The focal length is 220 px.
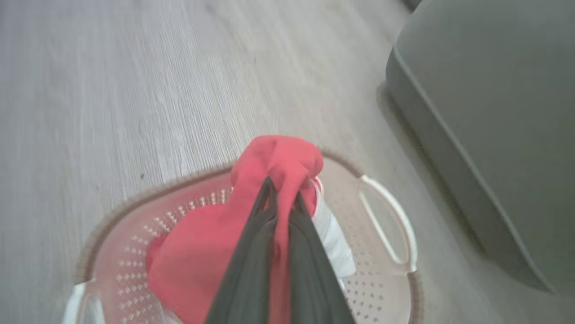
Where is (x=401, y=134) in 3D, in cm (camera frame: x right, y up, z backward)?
(32.4, 5.5, -60.2)

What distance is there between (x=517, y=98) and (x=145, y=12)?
805mm

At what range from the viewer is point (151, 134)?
1.334 feet

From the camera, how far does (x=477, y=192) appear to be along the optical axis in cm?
37.8

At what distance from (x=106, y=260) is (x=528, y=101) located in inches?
21.99

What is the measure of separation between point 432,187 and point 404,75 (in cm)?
27.3

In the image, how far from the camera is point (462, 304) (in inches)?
16.74

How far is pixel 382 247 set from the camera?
0.844ft

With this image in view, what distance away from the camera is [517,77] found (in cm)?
31.0

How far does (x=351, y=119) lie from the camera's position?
1.907ft

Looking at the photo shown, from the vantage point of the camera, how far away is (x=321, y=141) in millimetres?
517

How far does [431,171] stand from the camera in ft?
1.695

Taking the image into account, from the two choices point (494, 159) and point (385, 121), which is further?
point (385, 121)

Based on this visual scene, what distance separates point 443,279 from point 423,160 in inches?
10.47

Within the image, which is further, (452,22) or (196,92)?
(196,92)

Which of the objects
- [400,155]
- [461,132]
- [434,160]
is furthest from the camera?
[400,155]

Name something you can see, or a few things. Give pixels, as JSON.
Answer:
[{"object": "basket", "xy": [135, 198]}, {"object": "clothing", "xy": [279, 157]}]

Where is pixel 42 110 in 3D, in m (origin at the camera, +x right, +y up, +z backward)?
(-0.430, 0.077, -0.367)
